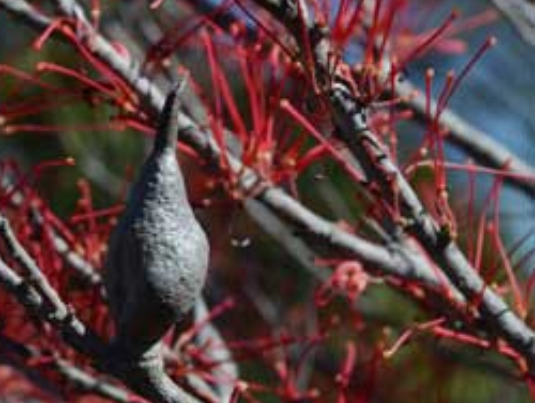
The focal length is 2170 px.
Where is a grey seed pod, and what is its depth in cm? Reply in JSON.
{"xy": [157, 247], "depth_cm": 24.9}
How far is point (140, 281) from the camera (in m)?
0.25
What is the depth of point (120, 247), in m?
0.25
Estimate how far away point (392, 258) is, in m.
0.32
